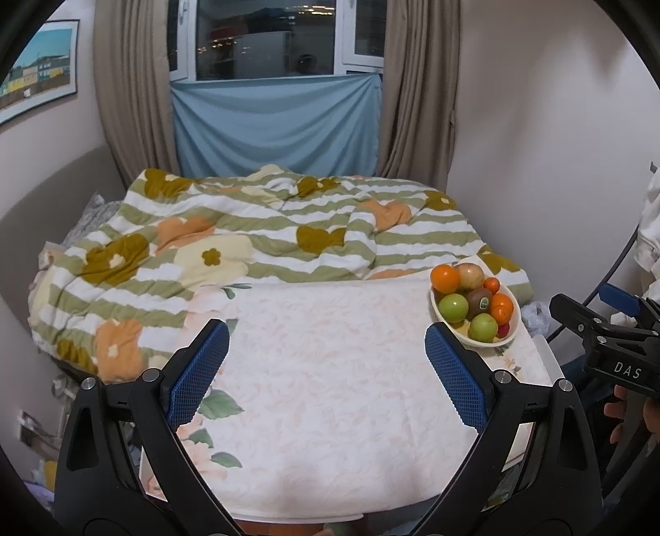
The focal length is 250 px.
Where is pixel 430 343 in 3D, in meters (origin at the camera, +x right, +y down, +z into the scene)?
(0.047, 0.043, 0.107)

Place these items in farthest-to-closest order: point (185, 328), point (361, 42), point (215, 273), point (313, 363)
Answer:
point (361, 42)
point (215, 273)
point (185, 328)
point (313, 363)

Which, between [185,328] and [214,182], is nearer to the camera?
[185,328]

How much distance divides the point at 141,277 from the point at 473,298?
38.91 inches

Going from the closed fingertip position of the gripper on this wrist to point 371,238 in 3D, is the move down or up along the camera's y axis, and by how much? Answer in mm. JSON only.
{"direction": "up", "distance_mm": 86}

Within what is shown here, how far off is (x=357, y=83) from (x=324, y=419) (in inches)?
62.86

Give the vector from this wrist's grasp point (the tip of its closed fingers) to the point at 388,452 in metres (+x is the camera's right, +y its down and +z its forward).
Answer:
(0.076, 0.222, 0.116)

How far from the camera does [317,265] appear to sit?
763 millimetres

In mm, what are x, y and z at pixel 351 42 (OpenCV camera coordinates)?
(130, -1238, 1120)

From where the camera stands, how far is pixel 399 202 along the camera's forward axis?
3.609 ft

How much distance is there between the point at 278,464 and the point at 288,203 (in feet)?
3.476

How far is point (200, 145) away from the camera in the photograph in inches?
53.85

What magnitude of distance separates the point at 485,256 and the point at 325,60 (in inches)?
53.21

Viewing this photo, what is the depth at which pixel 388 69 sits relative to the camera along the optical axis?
3.606 ft

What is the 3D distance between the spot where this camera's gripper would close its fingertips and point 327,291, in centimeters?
35.1

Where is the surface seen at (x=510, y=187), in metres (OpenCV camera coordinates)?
(0.805, -0.287, 0.896)

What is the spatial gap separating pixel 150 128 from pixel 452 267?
5.203ft

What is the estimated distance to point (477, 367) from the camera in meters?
0.072

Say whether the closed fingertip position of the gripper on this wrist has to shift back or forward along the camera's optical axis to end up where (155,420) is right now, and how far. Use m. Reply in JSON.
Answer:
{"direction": "back", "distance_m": 0.085}

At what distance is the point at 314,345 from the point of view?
38.4 centimetres

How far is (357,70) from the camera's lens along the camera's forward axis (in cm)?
123.6

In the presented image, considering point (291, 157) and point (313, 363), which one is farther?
point (291, 157)

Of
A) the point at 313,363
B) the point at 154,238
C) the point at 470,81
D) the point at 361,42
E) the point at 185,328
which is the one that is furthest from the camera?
the point at 361,42

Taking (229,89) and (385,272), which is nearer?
(385,272)

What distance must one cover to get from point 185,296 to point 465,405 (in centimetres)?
79.1

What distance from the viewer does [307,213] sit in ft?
3.533

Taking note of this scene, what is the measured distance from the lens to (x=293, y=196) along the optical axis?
1.194m
